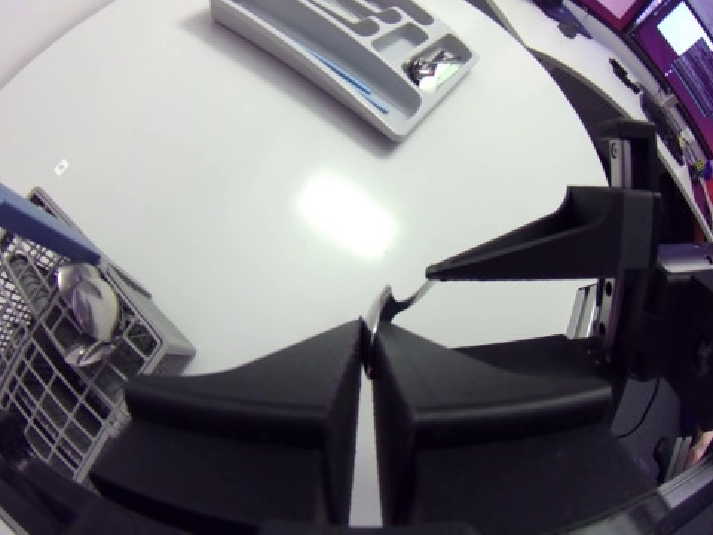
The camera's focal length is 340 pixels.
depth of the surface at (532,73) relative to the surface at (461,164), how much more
Approx. 0.153m.
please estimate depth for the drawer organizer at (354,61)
Approx. 0.380m.
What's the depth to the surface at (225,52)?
Approx. 0.347m.
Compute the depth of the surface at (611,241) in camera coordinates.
Approx. 0.093m.
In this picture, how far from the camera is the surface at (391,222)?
Approx. 0.350m.
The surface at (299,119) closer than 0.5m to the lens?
Yes.
